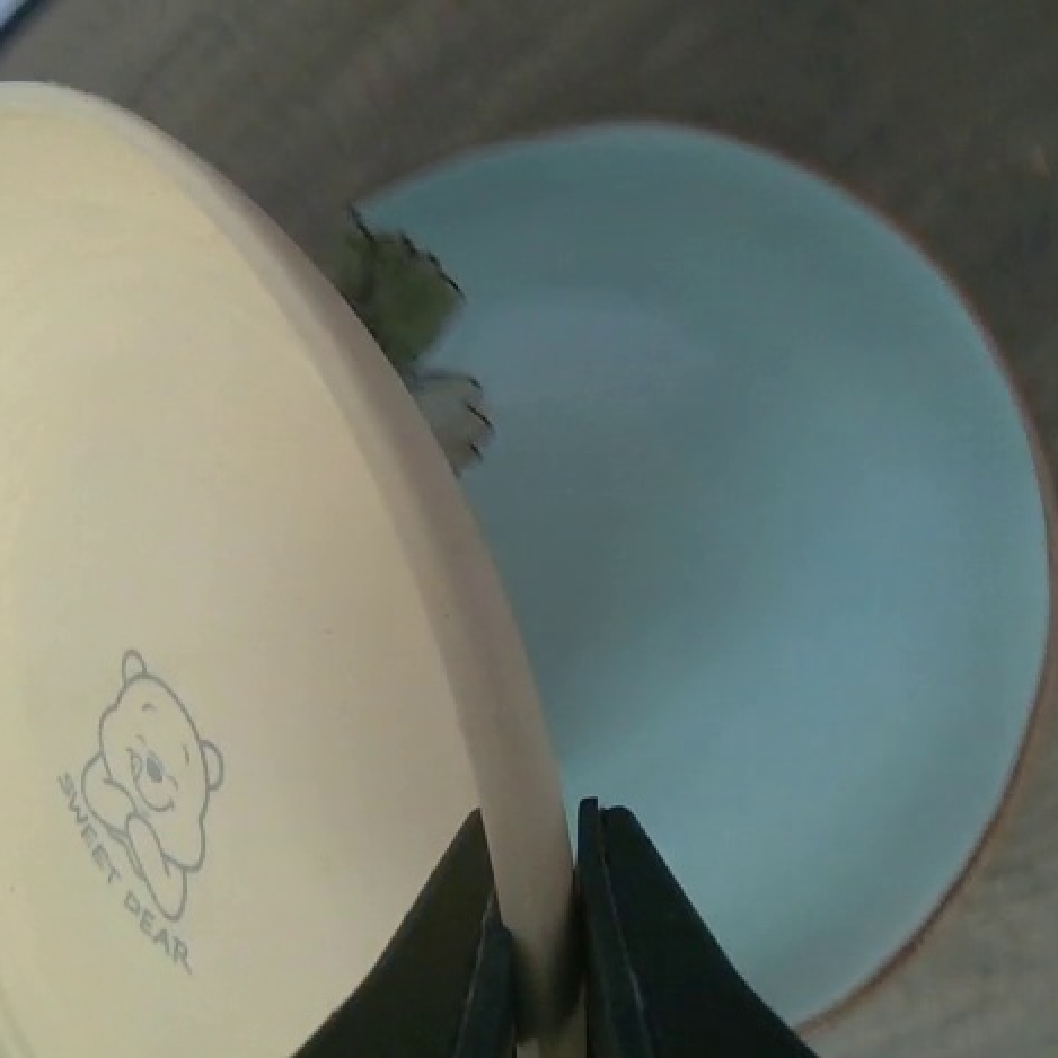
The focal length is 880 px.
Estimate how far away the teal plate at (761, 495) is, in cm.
19.5
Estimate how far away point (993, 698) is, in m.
0.18
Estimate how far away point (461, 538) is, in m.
0.08
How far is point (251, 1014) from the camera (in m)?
0.14
